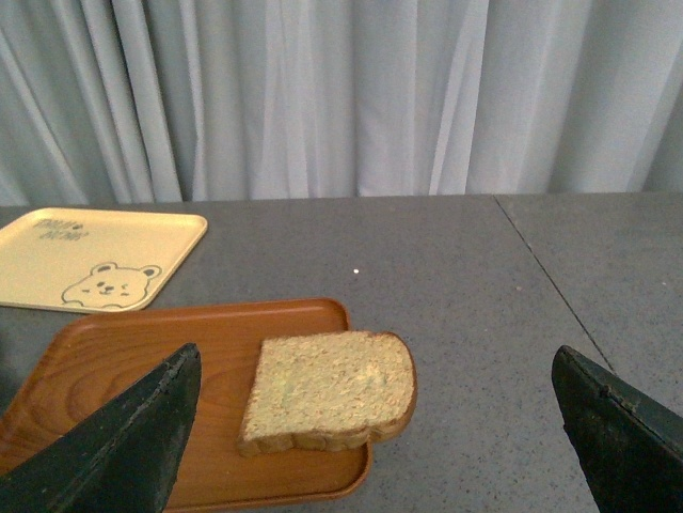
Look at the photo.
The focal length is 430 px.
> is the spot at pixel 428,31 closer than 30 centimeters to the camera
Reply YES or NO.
NO
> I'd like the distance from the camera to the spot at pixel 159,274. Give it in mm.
It's about 542 millimeters away.
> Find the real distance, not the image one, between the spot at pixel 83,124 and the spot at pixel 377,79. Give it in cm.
About 45.8 centimeters.
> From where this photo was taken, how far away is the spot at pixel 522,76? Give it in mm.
The spot at pixel 522,76 sits about 594 millimeters away.
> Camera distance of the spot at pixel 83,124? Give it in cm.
Approximately 65.7 centimeters.
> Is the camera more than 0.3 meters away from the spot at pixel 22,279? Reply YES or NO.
YES
